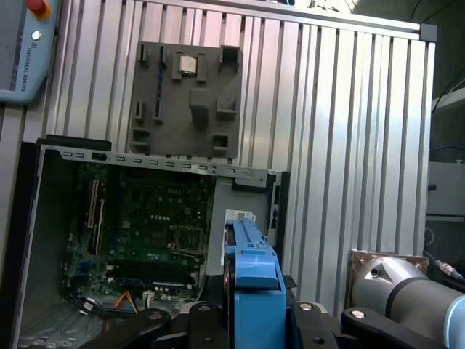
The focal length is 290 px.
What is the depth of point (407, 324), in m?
0.443
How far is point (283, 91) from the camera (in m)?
0.585
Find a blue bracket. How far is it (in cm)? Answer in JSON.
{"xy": [260, 290], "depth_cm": 12.2}
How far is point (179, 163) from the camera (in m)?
0.386
